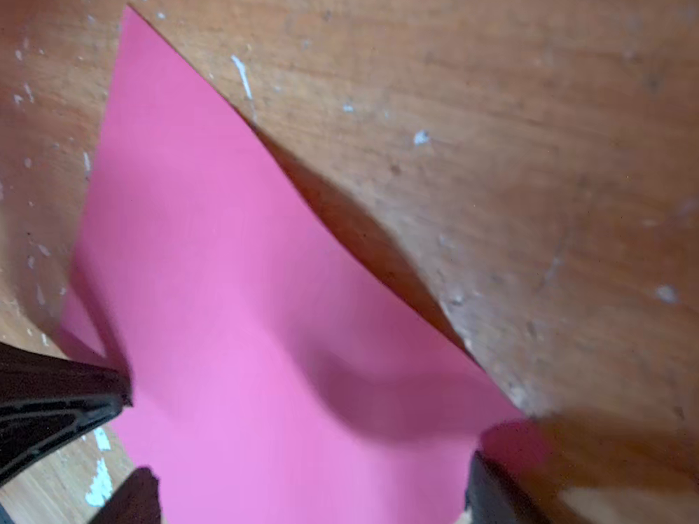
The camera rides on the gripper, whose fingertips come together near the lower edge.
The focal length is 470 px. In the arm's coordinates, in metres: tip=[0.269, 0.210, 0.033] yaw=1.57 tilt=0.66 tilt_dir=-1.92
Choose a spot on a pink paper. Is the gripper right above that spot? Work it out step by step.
Pink paper: pixel (308, 417)
Where the gripper would land: (370, 436)
Gap right in the image ≈ -0.019 m
Gap up in the image ≈ -0.003 m
Image right, in the arm's axes = (cos(yaw), sin(yaw)) = (cos(1.57), sin(1.57)) = (0.001, 1.000)
Image up, in the arm's axes = (-sin(yaw), cos(yaw)) = (-1.000, 0.001)
Move = gap right × image right + gap up × image up = -0.019 × (0.001, 1.000) + (-0.003) × (-1.000, 0.001) = (0.003, -0.019) m
Target = tip + move = (0.269, 0.210) + (0.003, -0.019) = (0.272, 0.191) m
Length of the move = √(0.003² + (-0.019)²) = 0.019 m
Lined up (within 0.02 m)? 0.019 < 0.02, so yes
